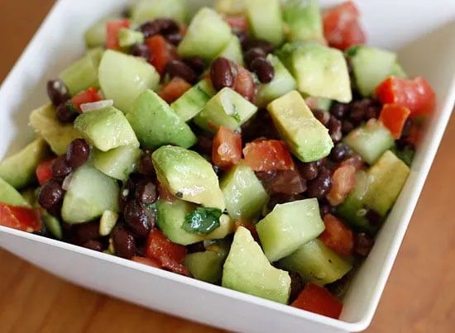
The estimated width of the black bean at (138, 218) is 0.8 cm.
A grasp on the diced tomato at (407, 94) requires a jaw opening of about 1.4 cm.
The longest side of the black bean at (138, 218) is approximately 1.3 cm.
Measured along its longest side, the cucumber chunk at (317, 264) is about 2.5 cm.
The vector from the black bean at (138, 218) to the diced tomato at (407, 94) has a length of 11.5 cm.
